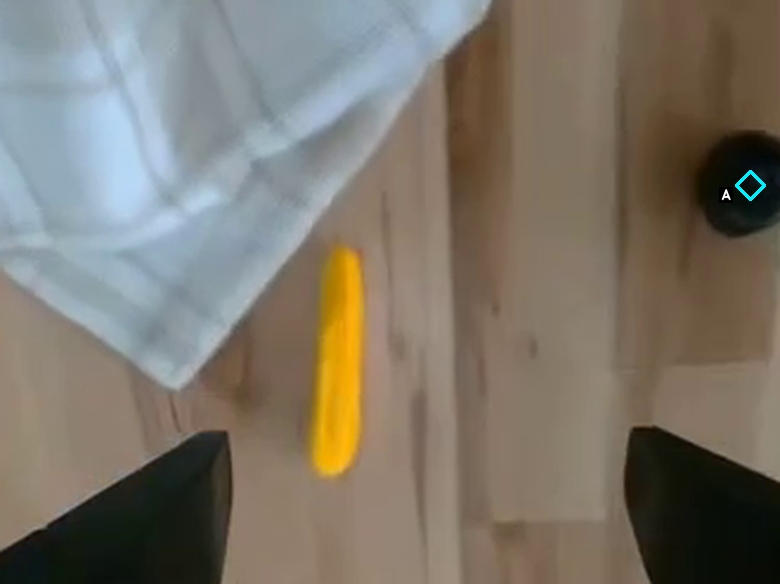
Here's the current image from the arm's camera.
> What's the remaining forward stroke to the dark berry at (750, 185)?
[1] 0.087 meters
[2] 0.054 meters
1
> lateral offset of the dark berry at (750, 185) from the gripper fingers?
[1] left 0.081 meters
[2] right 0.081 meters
2
